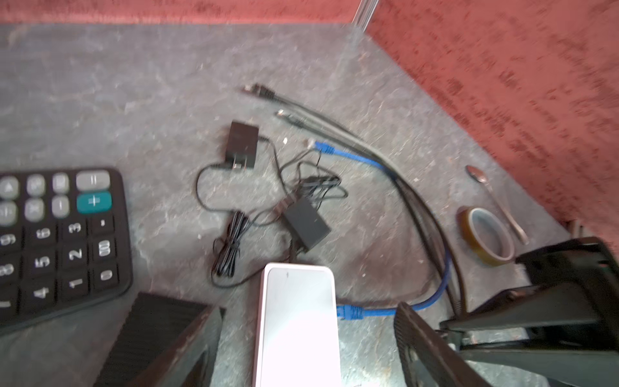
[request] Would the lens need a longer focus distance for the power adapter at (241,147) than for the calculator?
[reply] yes
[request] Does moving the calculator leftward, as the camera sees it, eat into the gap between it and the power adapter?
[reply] no
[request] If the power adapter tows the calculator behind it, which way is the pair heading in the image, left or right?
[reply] right
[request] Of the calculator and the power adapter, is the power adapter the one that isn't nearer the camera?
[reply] yes
